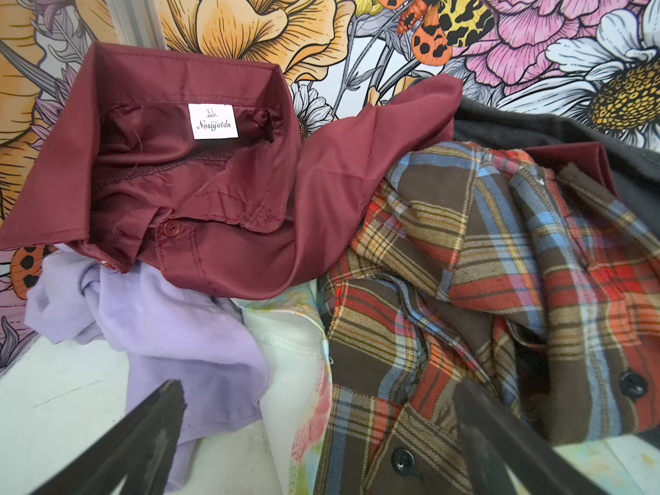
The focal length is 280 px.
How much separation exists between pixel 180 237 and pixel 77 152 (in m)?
0.07

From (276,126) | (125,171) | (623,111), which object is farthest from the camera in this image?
(623,111)

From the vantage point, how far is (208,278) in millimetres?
181

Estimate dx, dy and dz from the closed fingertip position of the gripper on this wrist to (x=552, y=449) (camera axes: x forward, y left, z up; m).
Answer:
(-0.027, -0.056, 0.004)

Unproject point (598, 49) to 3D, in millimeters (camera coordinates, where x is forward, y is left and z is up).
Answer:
(334, -318, 220)

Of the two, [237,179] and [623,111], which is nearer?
[237,179]

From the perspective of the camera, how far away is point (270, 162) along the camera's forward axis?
232 mm

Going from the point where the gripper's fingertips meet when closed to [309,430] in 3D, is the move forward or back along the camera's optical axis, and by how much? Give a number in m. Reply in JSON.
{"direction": "forward", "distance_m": 0.053}

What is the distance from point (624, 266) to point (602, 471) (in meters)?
0.11

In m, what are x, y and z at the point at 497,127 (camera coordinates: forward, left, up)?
(0.241, -0.143, 0.097)

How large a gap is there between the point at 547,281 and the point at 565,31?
349mm

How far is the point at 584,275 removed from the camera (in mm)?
157

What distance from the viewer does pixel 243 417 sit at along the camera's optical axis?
0.611 feet

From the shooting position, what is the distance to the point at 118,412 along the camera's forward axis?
0.618ft

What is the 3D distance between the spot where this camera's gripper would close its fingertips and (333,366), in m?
0.09

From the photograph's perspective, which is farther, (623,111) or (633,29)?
(623,111)

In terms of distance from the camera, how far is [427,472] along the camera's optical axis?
16.2 centimetres

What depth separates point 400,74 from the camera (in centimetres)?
36.8

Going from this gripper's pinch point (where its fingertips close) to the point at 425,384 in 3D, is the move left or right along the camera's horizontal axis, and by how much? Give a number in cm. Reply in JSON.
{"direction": "right", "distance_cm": 6.1}

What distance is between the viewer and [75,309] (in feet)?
0.64

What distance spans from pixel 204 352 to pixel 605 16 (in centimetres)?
50.9

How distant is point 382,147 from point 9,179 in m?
0.32

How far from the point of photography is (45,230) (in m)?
0.14

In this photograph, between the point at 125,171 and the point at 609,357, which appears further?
the point at 125,171

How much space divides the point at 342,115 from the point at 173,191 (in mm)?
290

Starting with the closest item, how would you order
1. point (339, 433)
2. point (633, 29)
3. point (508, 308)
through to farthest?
point (508, 308), point (339, 433), point (633, 29)

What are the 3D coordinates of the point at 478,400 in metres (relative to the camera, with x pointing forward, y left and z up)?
(0.087, -0.045, -0.043)
